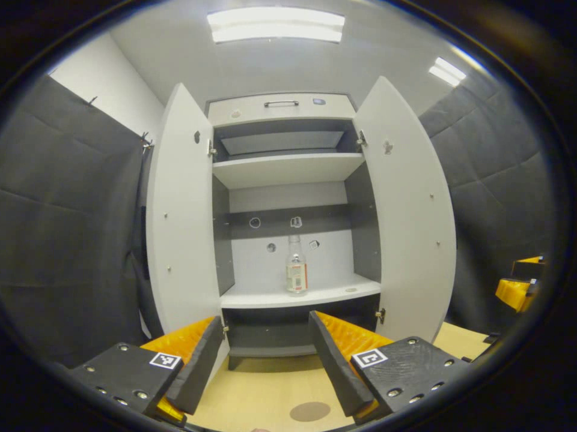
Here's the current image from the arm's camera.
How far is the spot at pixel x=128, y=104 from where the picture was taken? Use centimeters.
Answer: Maybe 113.6 cm.
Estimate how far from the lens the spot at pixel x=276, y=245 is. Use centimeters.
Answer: Looks like 77.3 cm.
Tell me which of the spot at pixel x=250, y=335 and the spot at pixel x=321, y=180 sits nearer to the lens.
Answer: The spot at pixel x=250, y=335 is nearer.
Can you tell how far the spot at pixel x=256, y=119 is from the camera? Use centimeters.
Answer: Roughly 56.3 cm from the viewpoint.
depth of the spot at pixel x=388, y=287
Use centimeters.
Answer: About 45.3 cm.
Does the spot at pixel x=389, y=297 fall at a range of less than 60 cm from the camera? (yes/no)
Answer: Yes
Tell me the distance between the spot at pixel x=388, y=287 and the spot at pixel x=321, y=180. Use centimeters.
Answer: roughly 54.6 cm
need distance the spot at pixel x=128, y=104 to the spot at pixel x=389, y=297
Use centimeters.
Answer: Just about 259.5 cm.
